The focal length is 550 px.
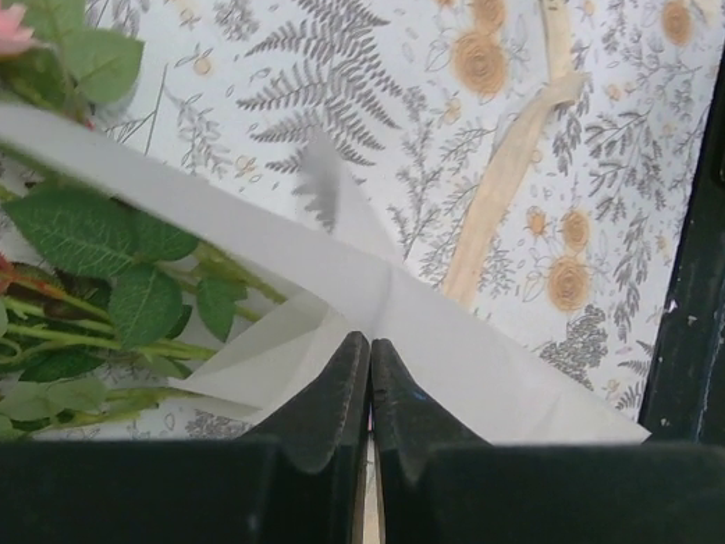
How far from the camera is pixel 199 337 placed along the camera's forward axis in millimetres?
293

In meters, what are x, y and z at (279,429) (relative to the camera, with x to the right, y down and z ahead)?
(-0.013, 0.024, 0.082)

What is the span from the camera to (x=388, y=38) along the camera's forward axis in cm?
34.8

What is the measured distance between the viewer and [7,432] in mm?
230

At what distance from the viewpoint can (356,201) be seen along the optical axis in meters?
0.336

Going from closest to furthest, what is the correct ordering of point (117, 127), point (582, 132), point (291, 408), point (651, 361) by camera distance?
point (291, 408)
point (117, 127)
point (582, 132)
point (651, 361)

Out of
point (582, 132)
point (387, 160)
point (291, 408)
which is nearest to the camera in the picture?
point (291, 408)

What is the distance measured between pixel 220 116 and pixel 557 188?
0.806ft

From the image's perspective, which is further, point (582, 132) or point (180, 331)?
point (582, 132)

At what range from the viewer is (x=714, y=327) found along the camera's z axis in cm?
47.7

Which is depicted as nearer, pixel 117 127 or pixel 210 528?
pixel 210 528

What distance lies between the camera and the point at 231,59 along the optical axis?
30.7cm

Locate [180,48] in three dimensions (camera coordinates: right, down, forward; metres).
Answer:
(-0.098, -0.120, 0.296)

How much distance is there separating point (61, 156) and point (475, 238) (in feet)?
0.810

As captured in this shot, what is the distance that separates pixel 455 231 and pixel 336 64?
0.427ft

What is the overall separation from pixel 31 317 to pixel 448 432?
0.223m

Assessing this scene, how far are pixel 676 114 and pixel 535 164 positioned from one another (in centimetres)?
17.0

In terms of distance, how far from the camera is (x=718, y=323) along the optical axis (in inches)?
18.85

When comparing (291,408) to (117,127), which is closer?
(291,408)

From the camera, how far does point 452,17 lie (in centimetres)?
36.9

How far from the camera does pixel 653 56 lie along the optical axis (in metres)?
0.451

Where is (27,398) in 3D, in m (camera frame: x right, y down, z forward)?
(-0.142, 0.053, 0.230)

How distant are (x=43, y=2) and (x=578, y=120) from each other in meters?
0.350
